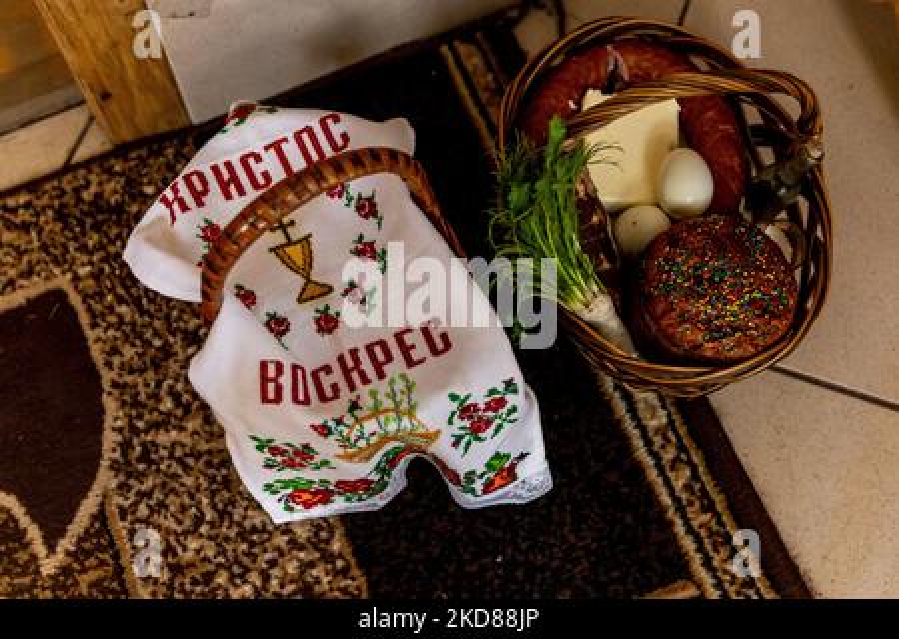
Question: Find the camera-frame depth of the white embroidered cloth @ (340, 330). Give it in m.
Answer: 1.161 m

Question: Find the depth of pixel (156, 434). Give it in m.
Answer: 1.338 m

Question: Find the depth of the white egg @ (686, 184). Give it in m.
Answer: 1.197 m

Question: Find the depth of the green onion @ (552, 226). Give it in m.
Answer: 1.141 m

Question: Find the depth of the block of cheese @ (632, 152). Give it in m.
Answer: 1.236 m

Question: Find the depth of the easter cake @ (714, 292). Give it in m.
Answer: 1.145 m

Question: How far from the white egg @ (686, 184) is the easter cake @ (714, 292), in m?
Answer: 0.102 m

